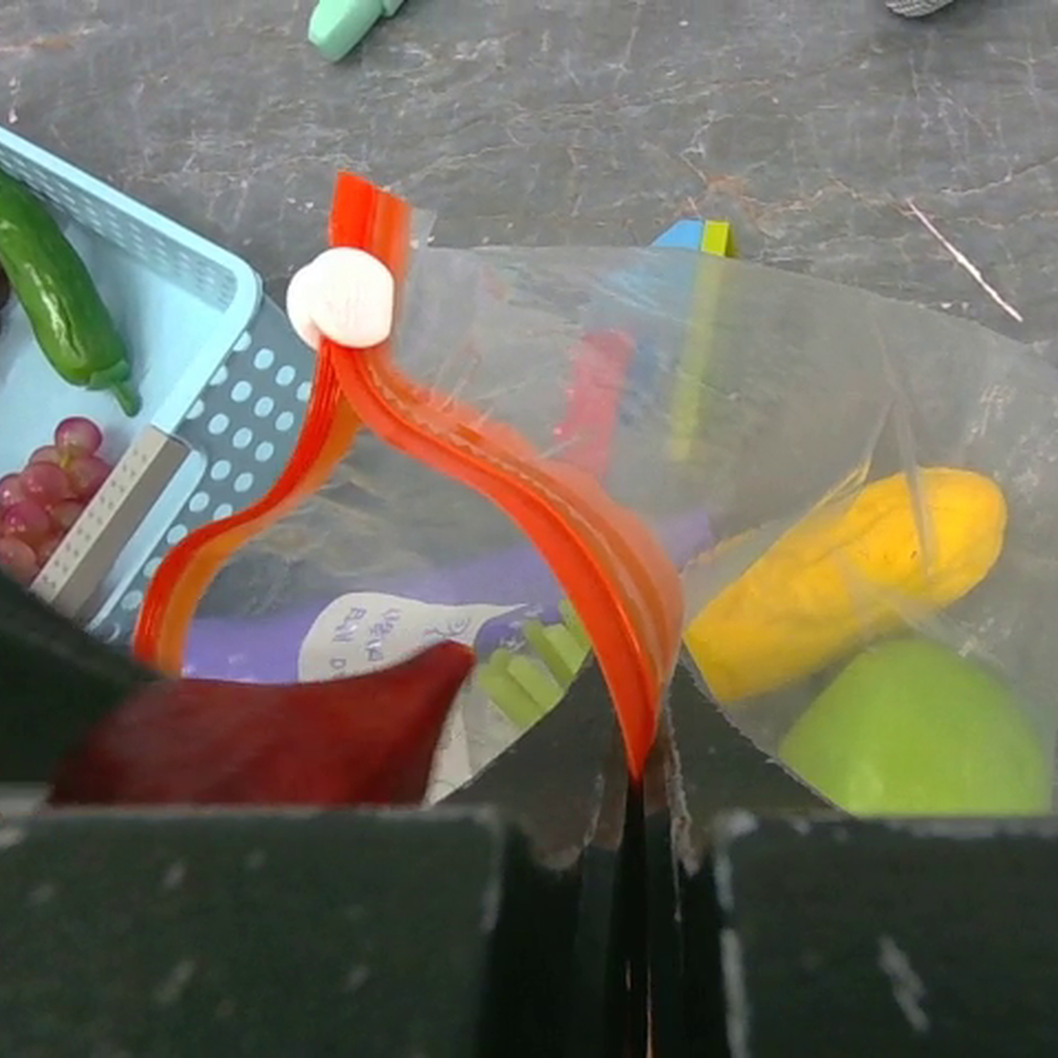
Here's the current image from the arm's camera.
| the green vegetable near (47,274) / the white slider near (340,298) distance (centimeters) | 34.6 |
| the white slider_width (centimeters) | 1.6 |
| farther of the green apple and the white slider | green apple |
